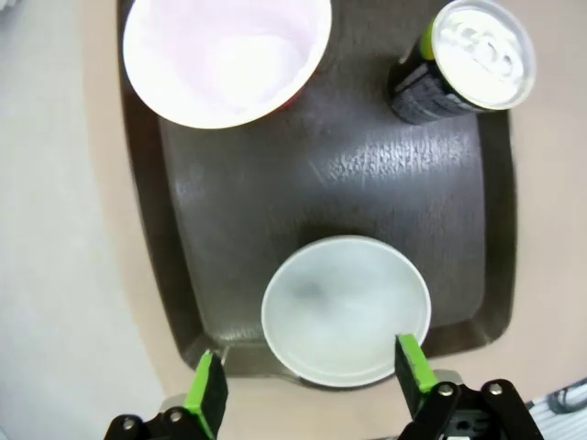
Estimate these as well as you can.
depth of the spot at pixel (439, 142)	23.7 cm
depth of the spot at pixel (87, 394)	31.7 cm
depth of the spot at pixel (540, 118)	22.9 cm
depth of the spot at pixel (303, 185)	24.4 cm
